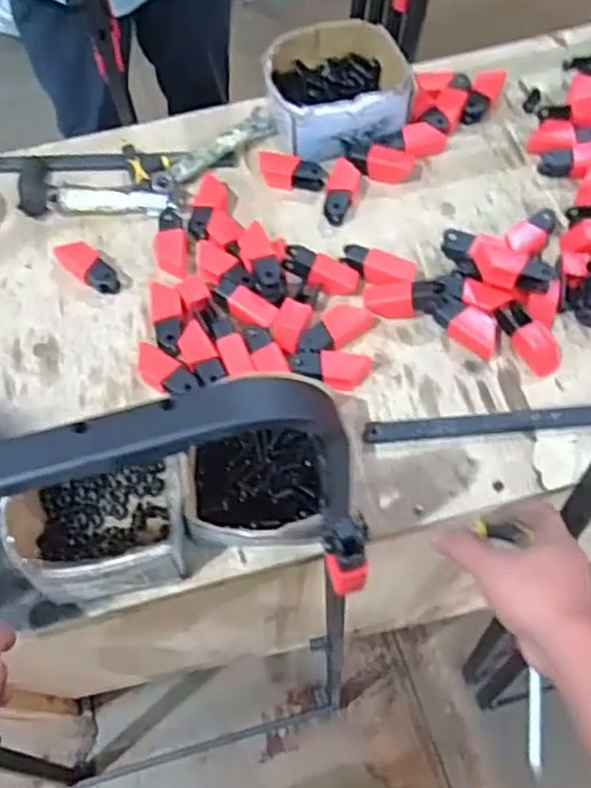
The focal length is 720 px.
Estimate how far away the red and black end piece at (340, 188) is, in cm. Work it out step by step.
Edges: (351, 162), (330, 224)
True span ≈ 8.0 cm
Span in pixels = sqrt((351 - 330)^2 + (224 - 162)^2) = 65 px
Distance from the camera = focal length * true span / span in pixels = 720 * 8.0 / 65 = 88.6 cm
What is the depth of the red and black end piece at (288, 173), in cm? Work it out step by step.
Edges: (259, 168), (327, 176)
True span ≈ 8.6 cm
Span in pixels = sqrt((327 - 259)^2 + (176 - 168)^2) = 68 px
Distance from the camera = focal length * true span / span in pixels = 720 * 8.6 / 68 = 91.1 cm
